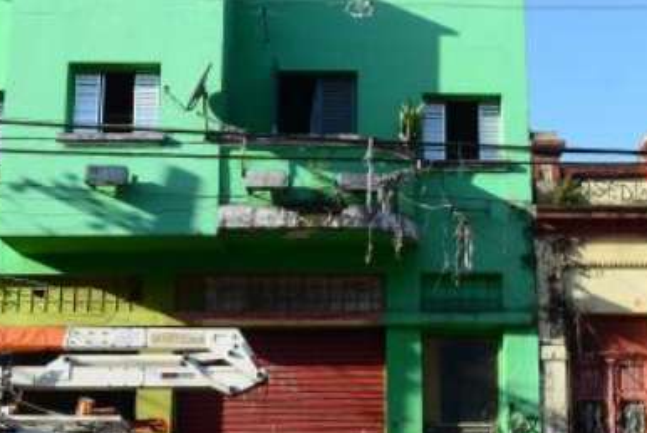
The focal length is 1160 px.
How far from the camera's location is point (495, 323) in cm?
1615

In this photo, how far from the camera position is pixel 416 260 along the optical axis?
53.9 ft

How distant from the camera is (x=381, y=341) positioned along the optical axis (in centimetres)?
1641

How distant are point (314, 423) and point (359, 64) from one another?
532 cm

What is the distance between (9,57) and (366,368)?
658cm

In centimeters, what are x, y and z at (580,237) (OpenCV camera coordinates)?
(371, 30, 1653)

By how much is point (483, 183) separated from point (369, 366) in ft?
10.2

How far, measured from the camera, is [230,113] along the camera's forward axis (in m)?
17.2

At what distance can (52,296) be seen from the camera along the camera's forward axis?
649 inches

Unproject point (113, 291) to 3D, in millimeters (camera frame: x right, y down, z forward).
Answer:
(-2964, 1059, 16466)

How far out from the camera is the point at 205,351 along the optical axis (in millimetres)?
10890

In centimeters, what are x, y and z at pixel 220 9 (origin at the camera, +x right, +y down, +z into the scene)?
(-141, -285, 1633)

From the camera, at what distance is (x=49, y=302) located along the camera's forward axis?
16468mm

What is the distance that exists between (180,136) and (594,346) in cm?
656

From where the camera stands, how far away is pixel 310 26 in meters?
17.5

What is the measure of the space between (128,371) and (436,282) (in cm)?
655

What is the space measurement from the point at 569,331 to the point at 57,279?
728 cm

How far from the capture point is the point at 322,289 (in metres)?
16.4
